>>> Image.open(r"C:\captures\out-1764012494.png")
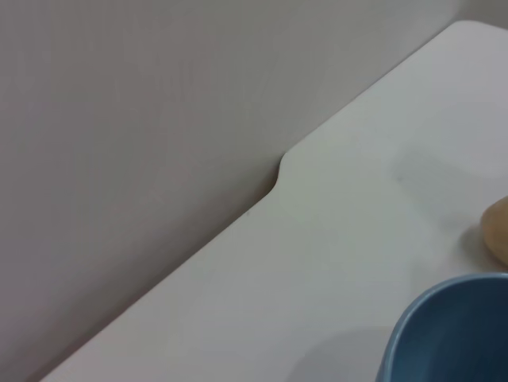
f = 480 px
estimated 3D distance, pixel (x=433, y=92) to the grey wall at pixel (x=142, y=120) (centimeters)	36.0
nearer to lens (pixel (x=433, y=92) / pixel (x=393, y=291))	pixel (x=393, y=291)
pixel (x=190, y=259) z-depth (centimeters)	37.5
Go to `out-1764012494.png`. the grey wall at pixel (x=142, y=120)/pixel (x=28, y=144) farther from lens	grey wall at pixel (x=142, y=120)
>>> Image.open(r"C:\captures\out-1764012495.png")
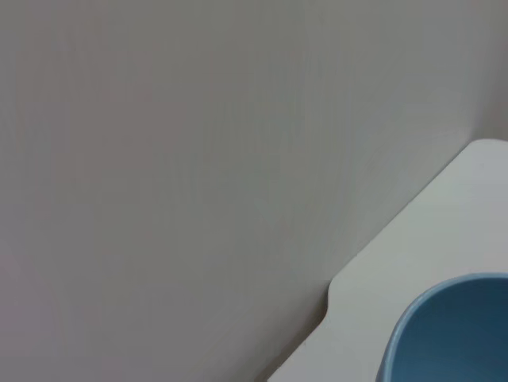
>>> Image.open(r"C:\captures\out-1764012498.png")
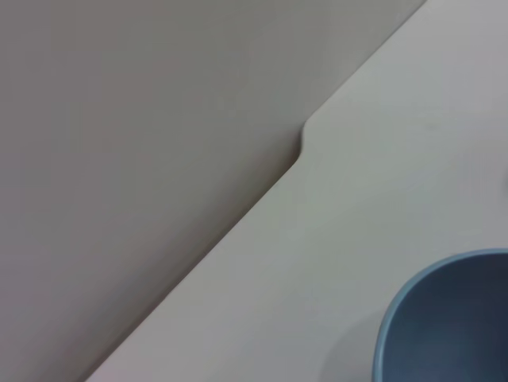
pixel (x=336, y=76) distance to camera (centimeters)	46.1
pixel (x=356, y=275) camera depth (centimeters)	31.5
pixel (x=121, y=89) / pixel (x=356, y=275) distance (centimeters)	18.5
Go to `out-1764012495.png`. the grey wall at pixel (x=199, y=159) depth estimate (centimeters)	30.8
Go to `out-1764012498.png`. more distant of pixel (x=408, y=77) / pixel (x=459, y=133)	pixel (x=408, y=77)
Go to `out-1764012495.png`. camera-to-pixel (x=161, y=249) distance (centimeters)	30.5
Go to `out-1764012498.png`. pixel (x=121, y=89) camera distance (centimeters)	27.2
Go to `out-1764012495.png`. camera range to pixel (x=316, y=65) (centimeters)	37.3
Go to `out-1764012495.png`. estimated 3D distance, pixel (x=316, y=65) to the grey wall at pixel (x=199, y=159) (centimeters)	13.1
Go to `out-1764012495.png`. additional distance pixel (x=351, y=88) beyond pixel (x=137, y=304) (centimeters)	11.8
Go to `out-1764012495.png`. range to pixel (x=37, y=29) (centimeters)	21.3
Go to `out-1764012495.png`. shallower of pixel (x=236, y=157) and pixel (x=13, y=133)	pixel (x=13, y=133)
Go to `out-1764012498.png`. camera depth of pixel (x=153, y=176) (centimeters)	31.6
